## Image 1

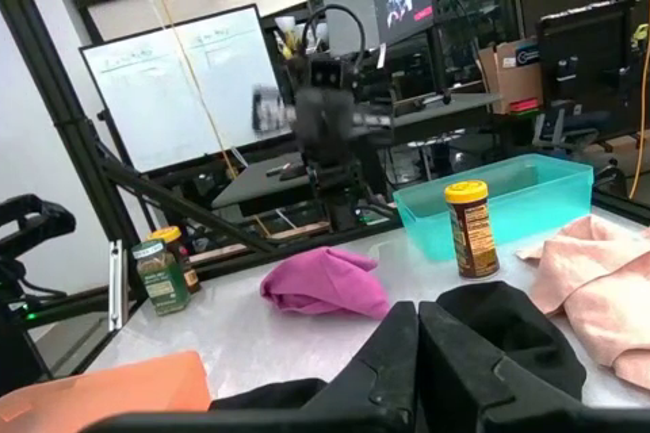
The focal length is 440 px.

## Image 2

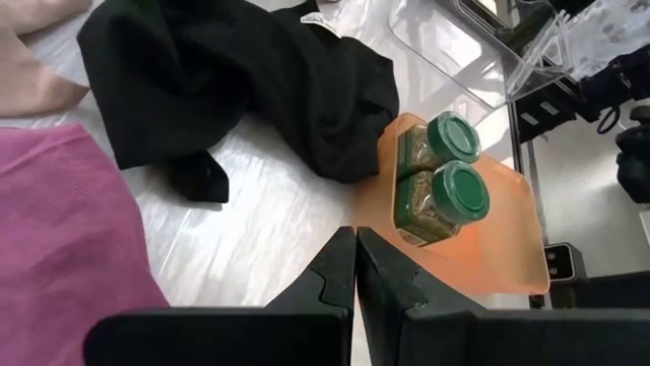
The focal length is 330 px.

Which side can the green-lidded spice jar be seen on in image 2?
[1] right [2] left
[1] right
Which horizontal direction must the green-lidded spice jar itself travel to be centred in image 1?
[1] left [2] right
[2] right
